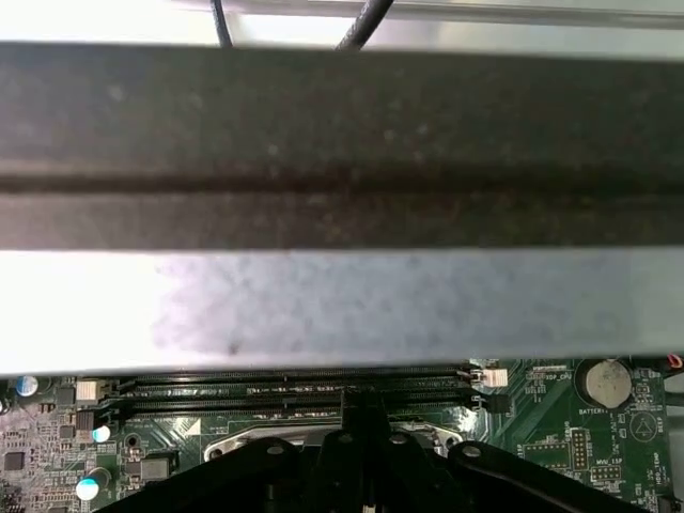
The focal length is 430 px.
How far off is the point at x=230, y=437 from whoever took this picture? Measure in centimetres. The camera is 16.5 centimetres from the point at x=230, y=437.
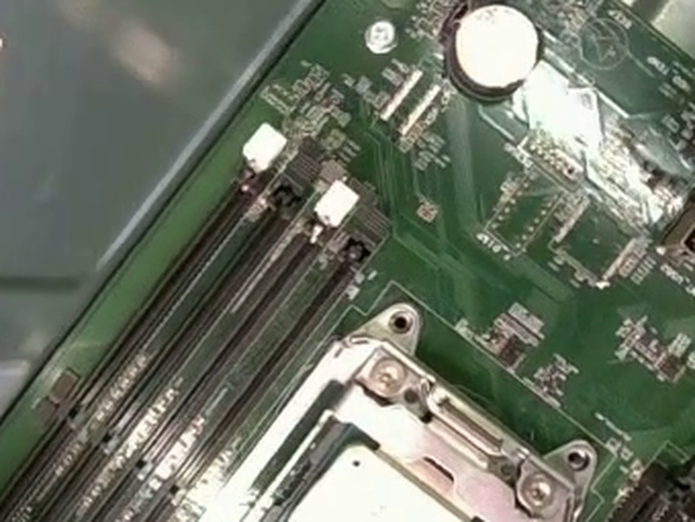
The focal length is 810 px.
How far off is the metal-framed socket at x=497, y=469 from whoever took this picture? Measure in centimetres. The camera is 19.7 centimetres from the metal-framed socket at x=497, y=469.
